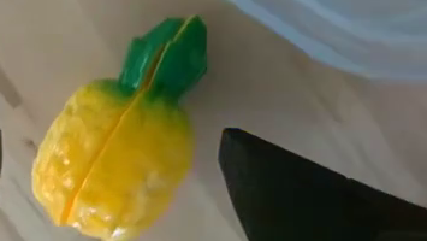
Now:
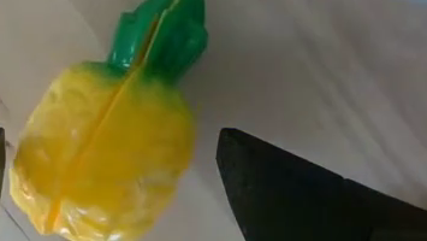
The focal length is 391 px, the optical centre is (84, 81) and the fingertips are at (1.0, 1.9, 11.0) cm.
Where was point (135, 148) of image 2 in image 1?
[138, 159]
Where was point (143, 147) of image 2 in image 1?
[146, 159]
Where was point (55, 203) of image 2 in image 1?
[70, 201]
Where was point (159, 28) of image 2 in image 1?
[163, 56]
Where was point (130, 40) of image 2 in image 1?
[139, 63]
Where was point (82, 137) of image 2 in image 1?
[94, 147]
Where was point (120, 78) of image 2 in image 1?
[128, 99]
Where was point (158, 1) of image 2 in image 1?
[164, 30]
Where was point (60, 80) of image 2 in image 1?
[76, 96]
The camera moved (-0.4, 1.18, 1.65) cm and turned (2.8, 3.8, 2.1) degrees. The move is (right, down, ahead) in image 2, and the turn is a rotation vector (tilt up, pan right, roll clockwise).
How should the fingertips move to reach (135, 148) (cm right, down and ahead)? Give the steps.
Same point in image 1: (138, 159)
Lens distortion: small
Without the rotation = (138, 159) rotated by (-2.8, -3.8, -2.1) degrees = (115, 177)
Disparity in y = 177 - 148 = 29 px
Pixels from centre = 177 - 81 = 96 px
Depth = (focal length · move down - pixels from centre · move ahead) / disparity = (391 · 1.18 - 96 · 1.65) / 29 = (461.38 - 158.4) / 29 = 302.98 / 29 = 10.4 cm
Right of the camera = (x - centre x) · depth / focal length = (135 - 84) · 10.4 / 391 = 1.4 cm
Down from the camera = (y - centre y) · depth / focal length = (148 - 81) · 10.4 / 391 = 1.8 cm
From the fingertips = (right, down, depth) - fingertips = (1.4, 1.8, 10.4) - (1.0, 1.9, 11.0) = (0.4, -0.1, -0.6) cm
Is that point where the fingertips would close? yes
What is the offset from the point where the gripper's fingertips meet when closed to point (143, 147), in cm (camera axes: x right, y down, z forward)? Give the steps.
Same point in image 1: (146, 159)
Lens distortion: small
Without the rotation = (146, 159) rotated by (-2.8, -3.8, -2.1) degrees = (123, 176)
Disparity in y = 176 - 147 = 29 px
Pixels from centre = 176 - 81 = 95 px
Depth = (focal length · move down - pixels from centre · move ahead) / disparity = (391 · 1.18 - 95 · 1.65) / 29 = (461.38 - 156.75) / 29 = 304.63 / 29 = 10.5 cm
Right of the camera = (x - centre x) · depth / focal length = (143 - 84) · 10.5 / 391 = 1.6 cm
Down from the camera = (y - centre y) · depth / focal length = (147 - 81) · 10.5 / 391 = 1.8 cm
From the fingertips = (right, down, depth) - fingertips = (1.6, 1.8, 10.5) - (1.0, 1.9, 11.0) = (0.6, -0.1, -0.5) cm
Is that point where the fingertips would close? yes
